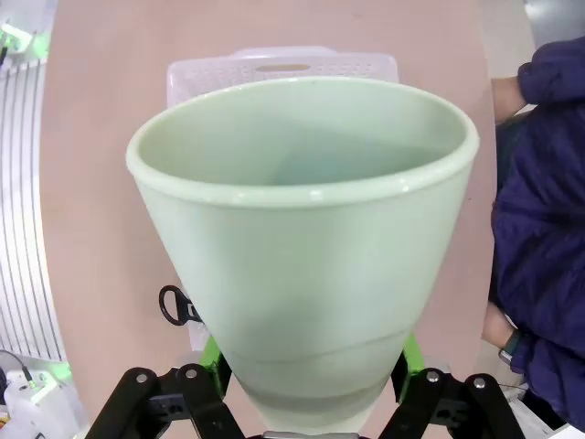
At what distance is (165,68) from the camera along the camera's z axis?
0.33 meters

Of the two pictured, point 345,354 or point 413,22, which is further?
point 413,22

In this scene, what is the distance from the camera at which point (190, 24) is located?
0.33m

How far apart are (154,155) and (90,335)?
0.40 metres

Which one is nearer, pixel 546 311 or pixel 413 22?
pixel 546 311

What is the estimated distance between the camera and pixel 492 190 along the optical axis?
38.4 centimetres

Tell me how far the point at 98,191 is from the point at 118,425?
34.6 cm

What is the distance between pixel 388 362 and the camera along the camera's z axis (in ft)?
0.31

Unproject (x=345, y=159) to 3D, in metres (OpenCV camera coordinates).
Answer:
(0.018, -0.023, 0.110)

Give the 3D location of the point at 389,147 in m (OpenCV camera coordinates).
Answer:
(0.030, -0.025, 0.098)

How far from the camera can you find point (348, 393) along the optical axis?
3.76 inches

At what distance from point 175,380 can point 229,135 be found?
0.276 ft

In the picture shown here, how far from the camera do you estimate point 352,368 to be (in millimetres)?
83

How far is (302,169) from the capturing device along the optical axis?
0.384 ft

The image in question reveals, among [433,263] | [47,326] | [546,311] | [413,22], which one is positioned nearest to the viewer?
[433,263]

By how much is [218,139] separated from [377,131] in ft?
0.17

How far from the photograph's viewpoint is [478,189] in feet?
1.25

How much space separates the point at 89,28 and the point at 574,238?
63.5 centimetres

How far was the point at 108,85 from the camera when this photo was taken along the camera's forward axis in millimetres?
330

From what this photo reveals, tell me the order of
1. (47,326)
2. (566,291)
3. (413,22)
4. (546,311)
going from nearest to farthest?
(566,291) → (546,311) → (413,22) → (47,326)

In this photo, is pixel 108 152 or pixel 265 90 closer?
pixel 265 90

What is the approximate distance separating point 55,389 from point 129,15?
673 mm

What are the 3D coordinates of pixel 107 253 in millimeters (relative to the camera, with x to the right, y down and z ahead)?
(-226, 33, 357)
